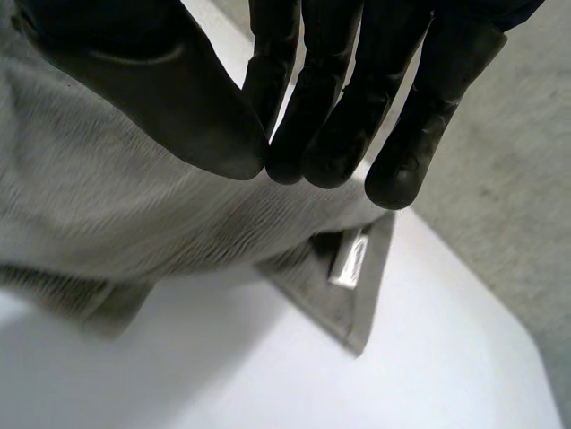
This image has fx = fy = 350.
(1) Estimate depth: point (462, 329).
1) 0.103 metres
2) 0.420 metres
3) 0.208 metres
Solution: 2
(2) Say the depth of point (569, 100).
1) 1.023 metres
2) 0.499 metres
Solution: 2
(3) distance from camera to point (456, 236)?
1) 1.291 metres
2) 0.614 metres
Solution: 2
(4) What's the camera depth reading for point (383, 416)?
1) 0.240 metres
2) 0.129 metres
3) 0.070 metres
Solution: 1
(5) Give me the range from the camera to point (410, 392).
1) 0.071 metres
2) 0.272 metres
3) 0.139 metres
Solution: 2
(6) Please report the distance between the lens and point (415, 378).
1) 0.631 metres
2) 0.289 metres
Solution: 2
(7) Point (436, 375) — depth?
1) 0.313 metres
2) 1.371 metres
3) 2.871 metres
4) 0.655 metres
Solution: 1
